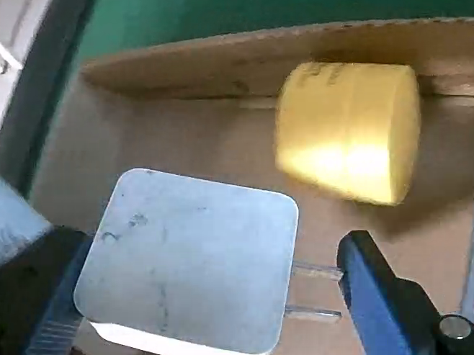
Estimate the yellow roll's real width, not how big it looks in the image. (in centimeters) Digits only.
3.7
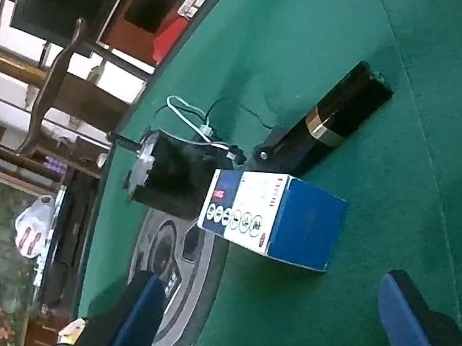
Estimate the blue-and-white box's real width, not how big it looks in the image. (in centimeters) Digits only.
3.4
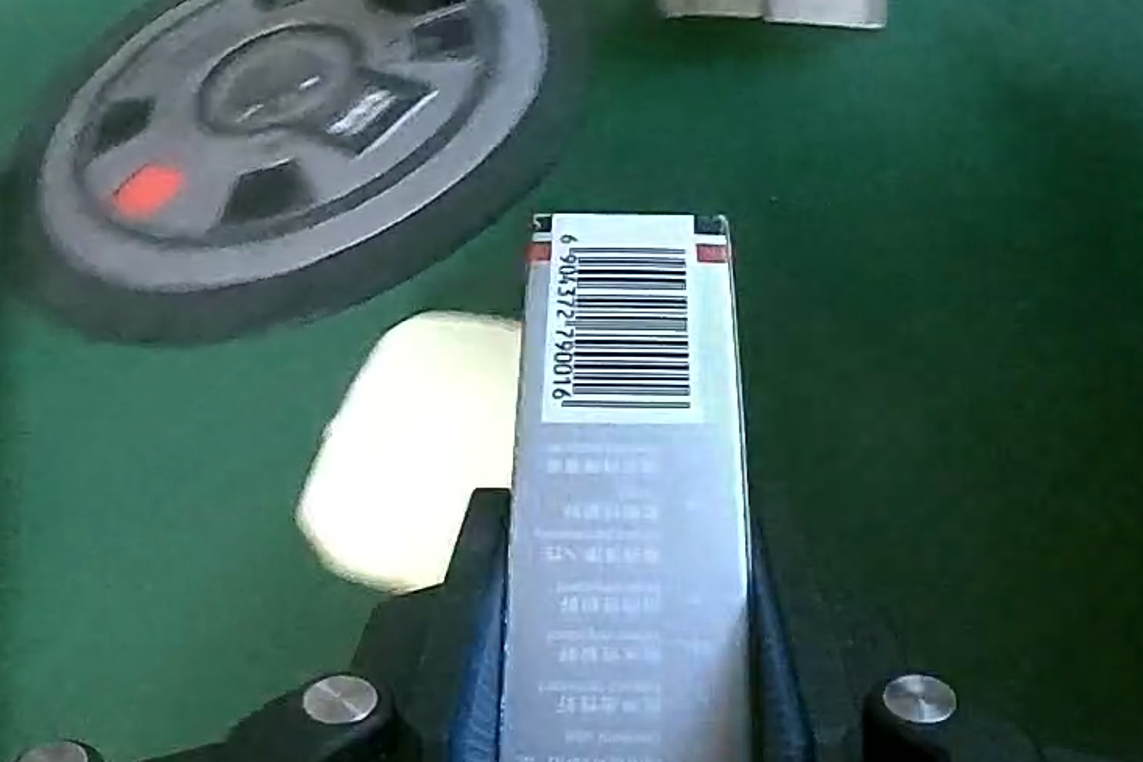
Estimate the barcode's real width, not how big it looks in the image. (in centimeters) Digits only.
1.7
